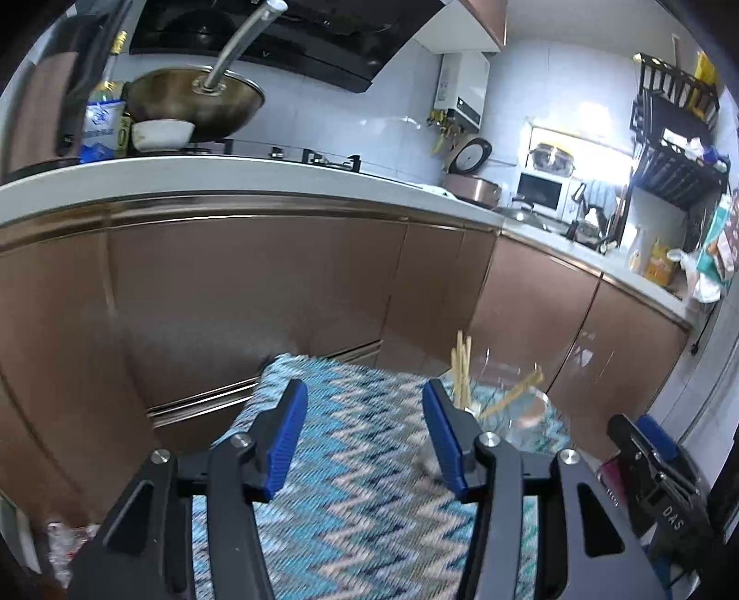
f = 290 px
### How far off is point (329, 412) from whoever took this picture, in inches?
16.0

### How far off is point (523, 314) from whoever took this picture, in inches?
39.4

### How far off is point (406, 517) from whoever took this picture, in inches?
10.4

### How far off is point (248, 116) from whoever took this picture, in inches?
18.7

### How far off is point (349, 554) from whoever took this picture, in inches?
8.2

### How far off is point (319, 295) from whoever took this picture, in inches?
20.6

